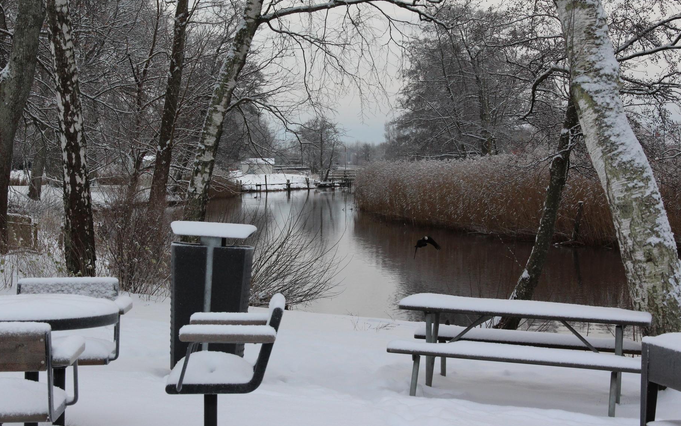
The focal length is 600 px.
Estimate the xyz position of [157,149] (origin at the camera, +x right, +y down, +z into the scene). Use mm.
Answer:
(-3376, -1177, 11042)

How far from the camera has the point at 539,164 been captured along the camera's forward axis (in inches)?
362

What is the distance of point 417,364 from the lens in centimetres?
403

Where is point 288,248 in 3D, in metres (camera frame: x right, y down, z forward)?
(-0.87, 0.59, 9.88)

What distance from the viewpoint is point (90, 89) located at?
14698 millimetres

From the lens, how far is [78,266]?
307 inches

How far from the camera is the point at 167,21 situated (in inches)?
579

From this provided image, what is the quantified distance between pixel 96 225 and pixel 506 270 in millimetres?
8682

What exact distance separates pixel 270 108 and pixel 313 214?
14162 mm

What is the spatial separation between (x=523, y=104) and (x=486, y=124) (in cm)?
1768

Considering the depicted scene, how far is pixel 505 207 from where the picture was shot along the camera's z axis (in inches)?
757

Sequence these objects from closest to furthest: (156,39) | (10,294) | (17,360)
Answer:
(17,360), (10,294), (156,39)

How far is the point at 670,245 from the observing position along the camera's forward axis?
4.38 m

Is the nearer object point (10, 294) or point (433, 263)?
point (10, 294)

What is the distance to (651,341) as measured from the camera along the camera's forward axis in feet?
9.11

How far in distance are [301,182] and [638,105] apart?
53.3 metres

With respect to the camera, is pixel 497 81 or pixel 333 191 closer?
pixel 497 81

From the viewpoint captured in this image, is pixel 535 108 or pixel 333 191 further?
pixel 333 191

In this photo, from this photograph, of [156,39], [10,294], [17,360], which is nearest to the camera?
[17,360]

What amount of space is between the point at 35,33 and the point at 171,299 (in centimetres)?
680

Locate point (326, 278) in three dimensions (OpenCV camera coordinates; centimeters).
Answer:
(-29, 131, 1202)

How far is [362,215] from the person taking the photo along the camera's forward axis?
27854 mm

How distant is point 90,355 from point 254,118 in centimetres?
1253
